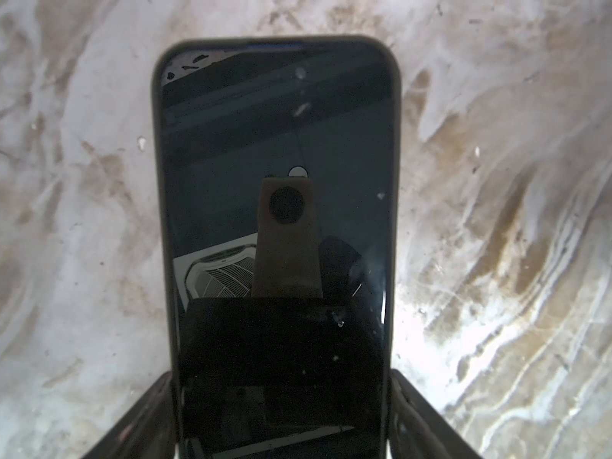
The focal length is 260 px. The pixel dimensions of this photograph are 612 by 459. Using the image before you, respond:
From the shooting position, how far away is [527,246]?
0.101 metres

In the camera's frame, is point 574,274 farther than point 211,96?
Yes

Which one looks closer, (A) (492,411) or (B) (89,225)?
(B) (89,225)

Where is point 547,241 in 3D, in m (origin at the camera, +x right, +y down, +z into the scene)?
(0.087, 0.004, 0.102)

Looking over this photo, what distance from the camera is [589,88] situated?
99 millimetres

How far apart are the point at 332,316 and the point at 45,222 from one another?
4.12 inches

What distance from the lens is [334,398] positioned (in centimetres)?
8.7

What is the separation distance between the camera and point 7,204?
8.1cm

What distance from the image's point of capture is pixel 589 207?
0.103 m

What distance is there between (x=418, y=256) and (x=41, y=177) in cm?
13.5

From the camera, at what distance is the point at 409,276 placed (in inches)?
3.85

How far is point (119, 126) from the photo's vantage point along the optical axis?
0.084 meters

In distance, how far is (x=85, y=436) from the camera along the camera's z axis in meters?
0.090

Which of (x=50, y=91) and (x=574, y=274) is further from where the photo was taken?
(x=574, y=274)

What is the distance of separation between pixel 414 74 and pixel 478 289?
0.075 m

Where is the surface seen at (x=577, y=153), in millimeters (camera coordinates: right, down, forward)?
(94, -24, 101)

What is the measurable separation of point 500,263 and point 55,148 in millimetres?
162
